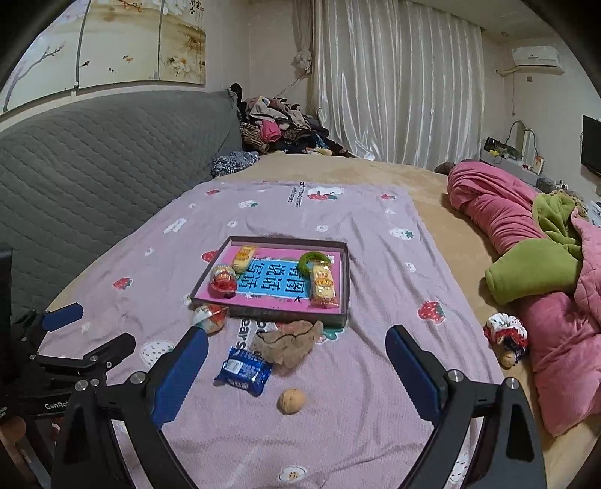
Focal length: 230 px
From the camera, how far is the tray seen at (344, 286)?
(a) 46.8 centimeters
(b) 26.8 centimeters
a
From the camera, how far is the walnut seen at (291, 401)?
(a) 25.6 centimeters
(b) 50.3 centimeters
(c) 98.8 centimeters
a
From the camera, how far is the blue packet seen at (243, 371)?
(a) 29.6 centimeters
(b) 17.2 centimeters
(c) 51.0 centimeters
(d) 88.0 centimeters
a
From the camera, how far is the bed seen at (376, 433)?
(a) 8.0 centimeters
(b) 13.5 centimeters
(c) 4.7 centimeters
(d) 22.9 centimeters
d
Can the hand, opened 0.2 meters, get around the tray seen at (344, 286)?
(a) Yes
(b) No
b
